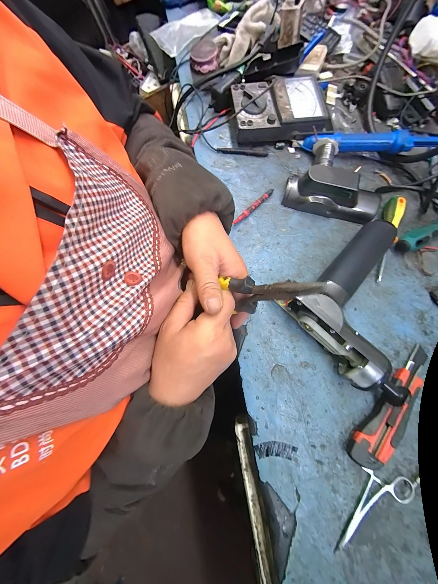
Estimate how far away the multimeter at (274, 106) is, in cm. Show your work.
Edges: (235, 119), (325, 105)
Actual size parallel to the image plane ≈ 17.7 cm
Size in the image = √((325 - 235)² + (119 - 105)²) = 91 px
Focal length ≈ 200 px
Distance from the camera = focal length · actual size / size in the image = 200 · 17.7 / 91 = 38.9 cm
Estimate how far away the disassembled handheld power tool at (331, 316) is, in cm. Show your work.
Edges: (389, 223), (390, 403)
Actual size parallel to the image plane ≈ 25.5 cm
Size in the image = √((390 - 389)² + (403 - 223)²) = 180 px
Distance from the camera = focal length · actual size / size in the image = 200 · 25.5 / 180 = 28.3 cm
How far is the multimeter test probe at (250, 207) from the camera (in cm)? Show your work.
Edges: (232, 225), (273, 189)
Actual size parallel to the image plane ≈ 9.7 cm
Size in the image = √((273 - 232)² + (225 - 189)²) = 55 px
Distance from the camera = focal length · actual size / size in the image = 200 · 9.7 / 55 = 35.3 cm
